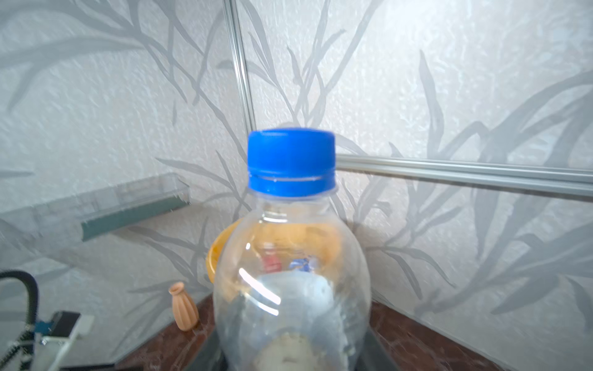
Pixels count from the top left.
**Question:** how far away is the spot at (362, 160) from the camera in this shot
**Answer:** 507 millimetres.

**Question:** How far is the spot at (372, 339) from me, looking through this camera?
**Answer:** 67 millimetres.

**Question:** Which is farther away in this picture, the spot at (533, 356) or the spot at (239, 208)?
**Answer:** The spot at (239, 208).

**Question:** Please compute the straight-line distance between the spot at (239, 208) and the spot at (362, 160).
**Answer:** 527 millimetres.

**Question:** the depth at the spot at (86, 122)?
**Answer:** 506 millimetres.

**Question:** Is the spot at (460, 263) less than 300 millimetres away from where the picture was taken? Answer yes or no.
**Answer:** No.

**Question:** What's the as-the-crow-flies distance from the spot at (372, 339) to the spot at (460, 263)?
**Answer:** 535 millimetres.

